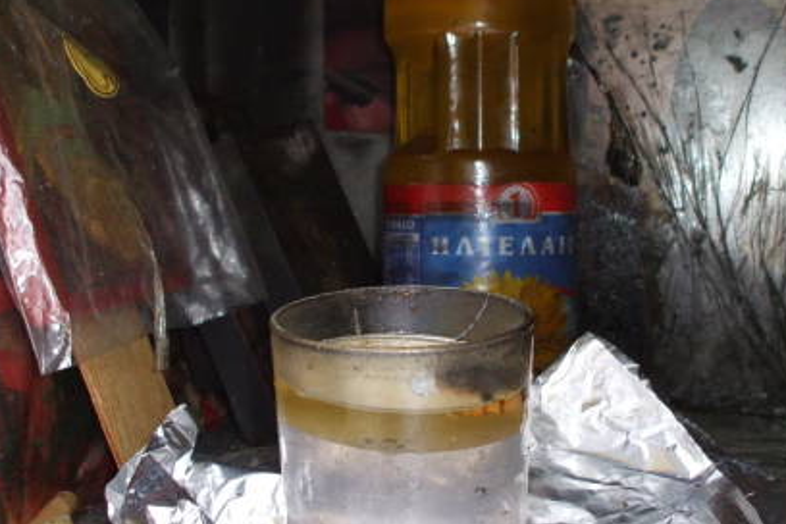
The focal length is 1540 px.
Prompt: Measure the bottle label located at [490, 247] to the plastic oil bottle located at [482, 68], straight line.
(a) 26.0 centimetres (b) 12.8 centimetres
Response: (b)

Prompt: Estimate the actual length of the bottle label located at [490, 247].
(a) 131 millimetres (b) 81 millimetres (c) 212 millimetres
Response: (b)

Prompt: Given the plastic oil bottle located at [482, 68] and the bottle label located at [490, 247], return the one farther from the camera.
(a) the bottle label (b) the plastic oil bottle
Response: (b)

